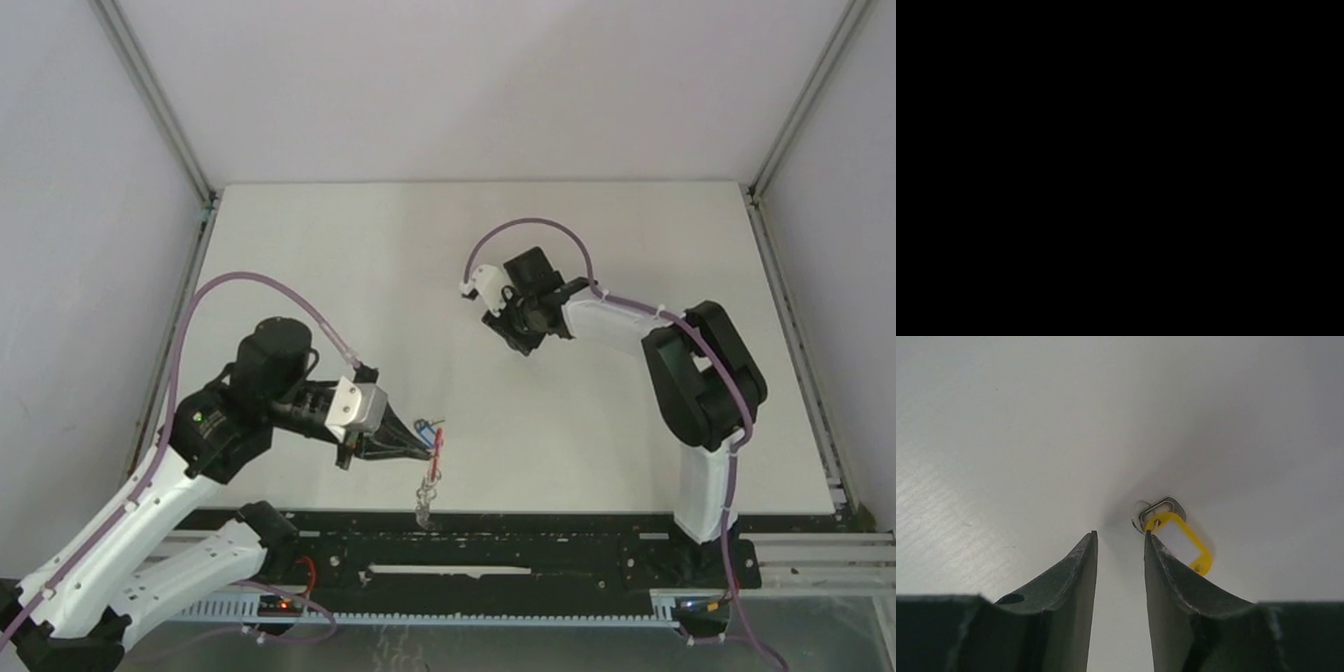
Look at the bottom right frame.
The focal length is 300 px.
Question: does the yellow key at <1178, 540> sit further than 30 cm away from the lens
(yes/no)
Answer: no

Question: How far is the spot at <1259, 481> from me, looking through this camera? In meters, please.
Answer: 0.17 m

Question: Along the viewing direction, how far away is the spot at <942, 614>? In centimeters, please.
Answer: 3 cm

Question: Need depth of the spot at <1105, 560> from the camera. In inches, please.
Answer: 7 in

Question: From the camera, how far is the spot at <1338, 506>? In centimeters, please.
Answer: 18 cm

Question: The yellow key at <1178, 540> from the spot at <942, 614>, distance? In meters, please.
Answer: 0.15 m

